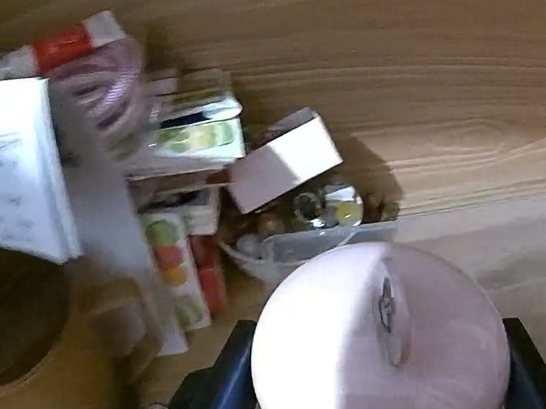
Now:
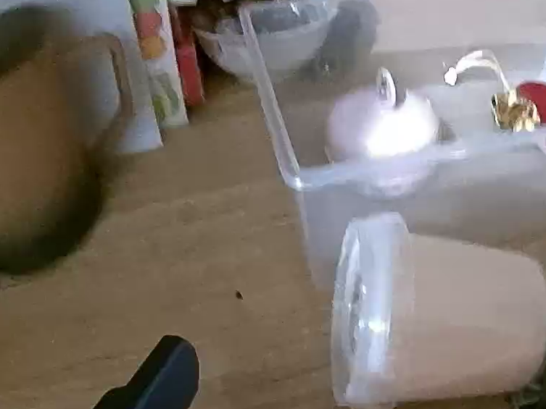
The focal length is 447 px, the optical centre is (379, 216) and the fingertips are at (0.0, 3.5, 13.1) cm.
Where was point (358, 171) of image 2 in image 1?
out of view
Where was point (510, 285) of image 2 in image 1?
out of view
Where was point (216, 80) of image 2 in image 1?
[240, 280]
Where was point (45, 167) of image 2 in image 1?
out of view
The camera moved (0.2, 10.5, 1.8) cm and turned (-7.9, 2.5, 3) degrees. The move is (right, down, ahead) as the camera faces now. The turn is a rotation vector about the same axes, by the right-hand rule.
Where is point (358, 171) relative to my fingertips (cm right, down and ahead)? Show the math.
Match in image 1: out of view, so can't triangulate
Estimated depth ≈ 14.2 cm
Right of the camera = (x - centre x) × depth / focal length = (358 - 379) × 14.2 / 447 = -0.7 cm
Down from the camera = (y - centre y) × depth / focal length = (171 - 216) × 14.2 / 447 = -1.4 cm
From the fingertips = (right, down, depth) - fingertips = (-0.7, -1.4, 14.2) - (0.0, 3.5, 13.1) = (-0.7, -4.9, 1.1) cm
Would closing now pinch that exact spot? no
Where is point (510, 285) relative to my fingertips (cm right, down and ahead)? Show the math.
Match in image 1: out of view, so can't triangulate
Estimated depth ≈ 13.8 cm
Right of the camera ≈ 4.2 cm
Down from the camera ≈ 2.2 cm
From the fingertips = (right, down, depth) - fingertips = (4.2, 2.2, 13.8) - (0.0, 3.5, 13.1) = (4.2, -1.3, 0.7) cm
Would closing now pinch that exact spot? maybe
